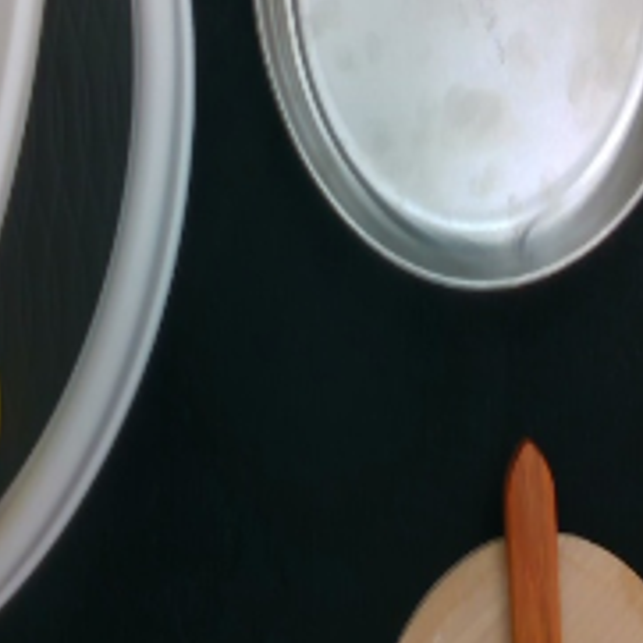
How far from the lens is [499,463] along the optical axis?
322mm

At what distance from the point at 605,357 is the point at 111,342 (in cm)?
17.8

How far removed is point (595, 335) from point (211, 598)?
15.5 cm

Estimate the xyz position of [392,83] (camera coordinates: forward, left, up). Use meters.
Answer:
(0.323, -0.027, 0.059)

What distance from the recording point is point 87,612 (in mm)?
323

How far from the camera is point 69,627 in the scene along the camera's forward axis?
0.32 meters

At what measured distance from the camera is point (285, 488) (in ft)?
1.06

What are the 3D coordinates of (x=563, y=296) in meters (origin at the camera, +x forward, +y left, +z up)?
(0.323, -0.089, 0.006)

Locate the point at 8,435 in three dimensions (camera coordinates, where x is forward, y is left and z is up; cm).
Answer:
(32.1, 11.3, -2.7)

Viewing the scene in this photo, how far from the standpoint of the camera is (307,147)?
32.0cm

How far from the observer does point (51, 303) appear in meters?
0.32

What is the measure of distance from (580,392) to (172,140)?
160 millimetres

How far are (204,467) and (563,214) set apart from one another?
14.6 centimetres

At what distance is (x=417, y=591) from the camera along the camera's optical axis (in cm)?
32.1

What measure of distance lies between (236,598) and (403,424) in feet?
0.24

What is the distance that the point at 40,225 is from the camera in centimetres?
32.2

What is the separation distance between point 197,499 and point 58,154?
3.88 inches

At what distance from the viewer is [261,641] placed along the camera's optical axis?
322 millimetres
